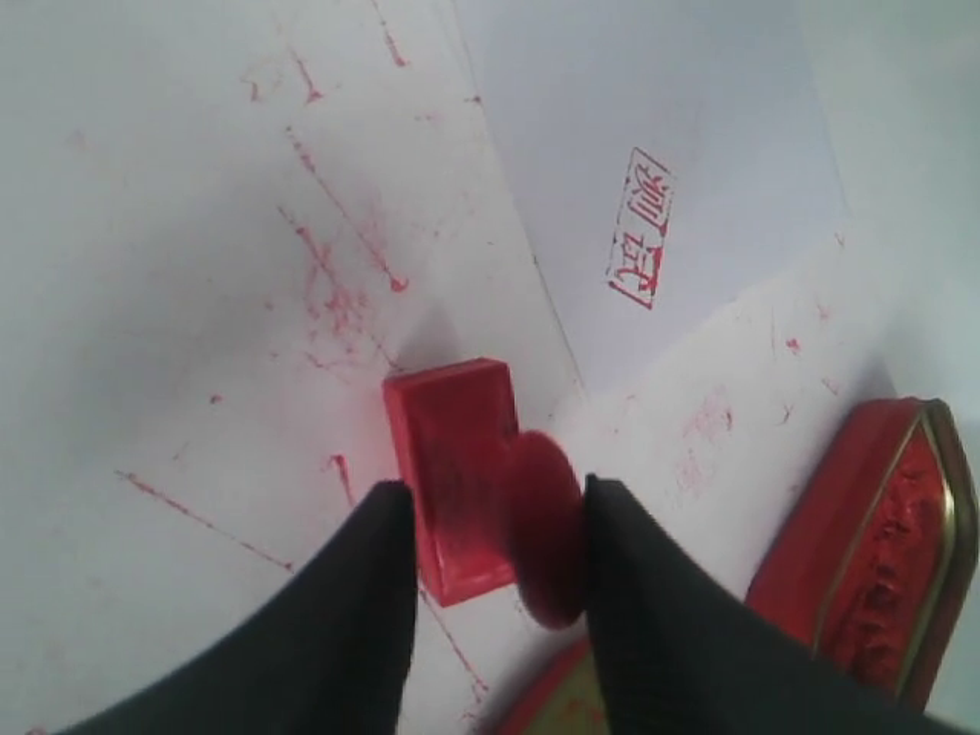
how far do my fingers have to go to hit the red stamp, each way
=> right: 37 millimeters, up: 17 millimeters, forward: 92 millimeters
